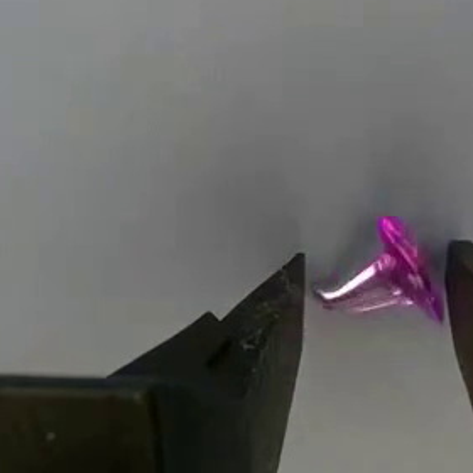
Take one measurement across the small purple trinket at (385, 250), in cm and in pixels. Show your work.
Physical span ≈ 1.8 cm
Edges: (379, 307), (390, 217)
Apparent span = √((390 - 379)² + (307 - 217)²) = 91 px
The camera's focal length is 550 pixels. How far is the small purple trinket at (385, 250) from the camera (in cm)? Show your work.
Distance = focal length × physical span / apparent span = 550 × 1.8 / 91 = 10.9 cm
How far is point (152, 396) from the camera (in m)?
0.04
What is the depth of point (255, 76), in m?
0.10
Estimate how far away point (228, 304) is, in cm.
10.2
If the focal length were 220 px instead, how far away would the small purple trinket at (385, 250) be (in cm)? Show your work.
Distance = focal length × physical span / apparent span = 220 × 1.8 / 91 = 4.4 cm
